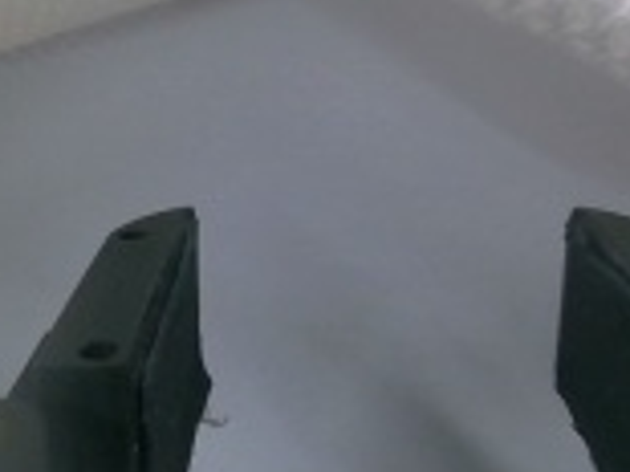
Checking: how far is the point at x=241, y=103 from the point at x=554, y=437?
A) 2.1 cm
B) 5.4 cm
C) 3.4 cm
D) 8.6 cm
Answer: D) 8.6 cm
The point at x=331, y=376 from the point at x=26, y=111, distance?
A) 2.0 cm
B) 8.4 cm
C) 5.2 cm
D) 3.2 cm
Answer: B) 8.4 cm
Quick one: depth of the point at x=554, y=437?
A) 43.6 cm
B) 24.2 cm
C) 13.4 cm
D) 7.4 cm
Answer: C) 13.4 cm
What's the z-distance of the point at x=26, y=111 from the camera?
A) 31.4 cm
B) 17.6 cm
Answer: B) 17.6 cm
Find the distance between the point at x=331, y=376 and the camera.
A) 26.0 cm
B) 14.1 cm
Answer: B) 14.1 cm
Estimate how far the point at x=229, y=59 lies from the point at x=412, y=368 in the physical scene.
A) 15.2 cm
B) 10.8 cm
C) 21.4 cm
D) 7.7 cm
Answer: D) 7.7 cm
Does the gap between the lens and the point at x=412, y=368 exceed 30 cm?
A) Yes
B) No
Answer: B) No
